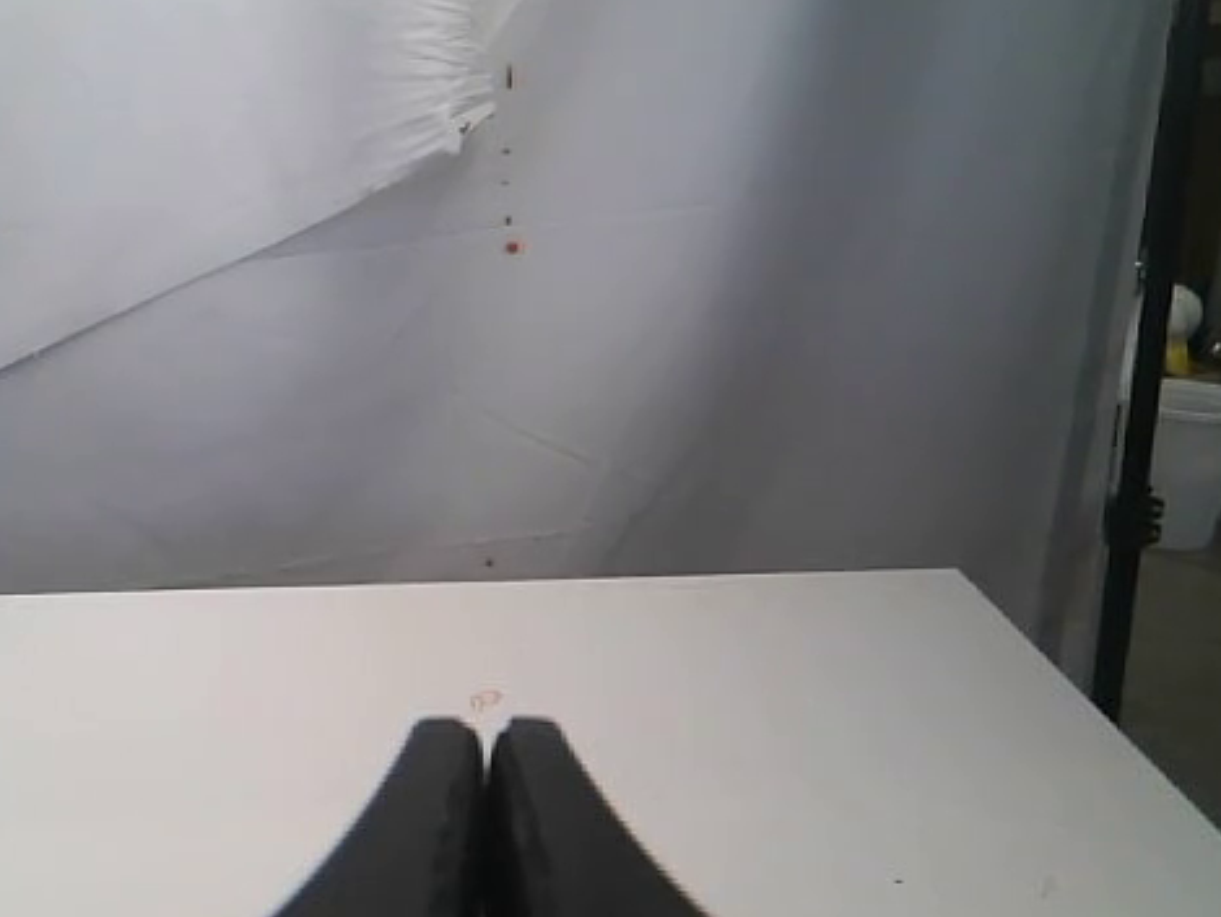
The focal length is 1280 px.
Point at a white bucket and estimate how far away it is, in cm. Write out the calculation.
Pixel: (1206, 422)
Edge pixels: (1194, 549), (1214, 384)
Size in the image = sqrt((1214 - 1194)^2 + (549 - 384)^2) = 166 px
Actual size ≈ 35.7 cm
Distance = focal length * actual size / size in the image = 1280 * 35.7 / 166 = 275.3 cm
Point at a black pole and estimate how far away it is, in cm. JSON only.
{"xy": [1131, 518], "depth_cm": 102.2}
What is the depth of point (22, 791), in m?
0.542
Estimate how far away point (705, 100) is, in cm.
95.8
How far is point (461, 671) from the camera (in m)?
0.641
